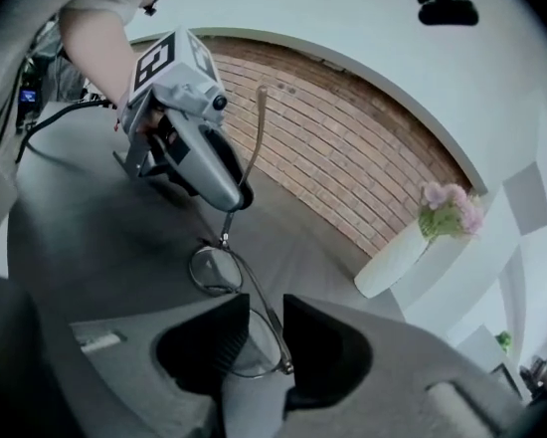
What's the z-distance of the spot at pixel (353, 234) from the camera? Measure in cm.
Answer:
I'd say 71.6 cm.
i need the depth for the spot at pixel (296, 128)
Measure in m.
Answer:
Estimated at 0.688 m.
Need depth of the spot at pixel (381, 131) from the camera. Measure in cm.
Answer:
Around 57.2 cm.
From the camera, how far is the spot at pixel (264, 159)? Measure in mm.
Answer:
Roughly 771 mm from the viewpoint.
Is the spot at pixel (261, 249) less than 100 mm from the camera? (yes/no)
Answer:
No
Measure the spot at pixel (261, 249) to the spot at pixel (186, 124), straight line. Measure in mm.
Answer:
About 180 mm.
